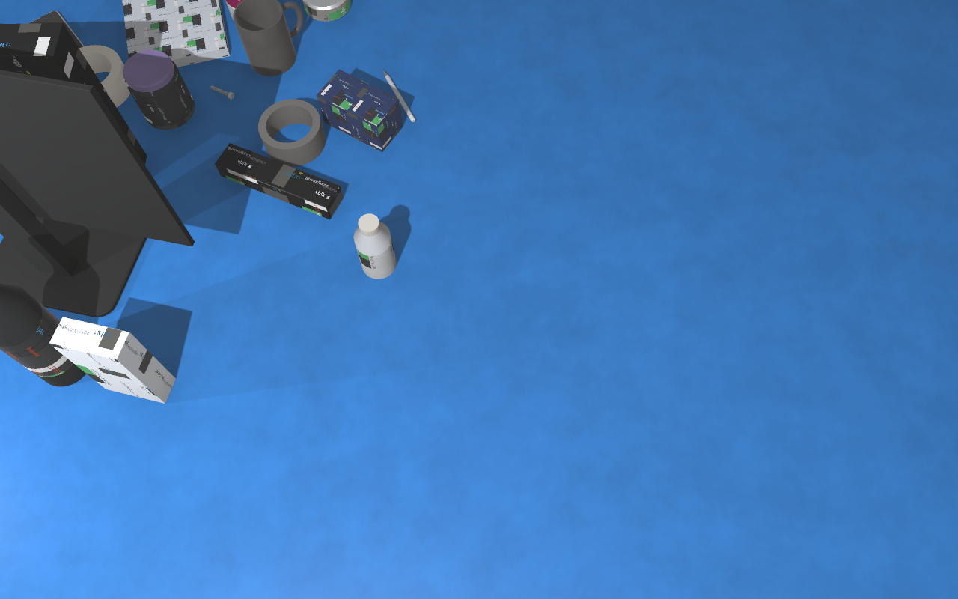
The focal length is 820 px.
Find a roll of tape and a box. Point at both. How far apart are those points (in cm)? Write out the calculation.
Roll of tape: at (286, 117), depth ≈ 137.3 cm
Box: at (279, 180), depth ≈ 129.8 cm
Gap across the image ≈ 11.7 cm
Depth gap = 137.3 - 129.8 = 7.5 cm
Total distance = √(gap across the image² + depth gap²) = √(11.7² + 7.5²) = 13.9 cm
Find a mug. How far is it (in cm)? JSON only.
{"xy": [271, 42], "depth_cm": 137.0}
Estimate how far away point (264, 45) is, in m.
1.37
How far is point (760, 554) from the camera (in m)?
1.07
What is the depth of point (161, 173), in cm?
135.1
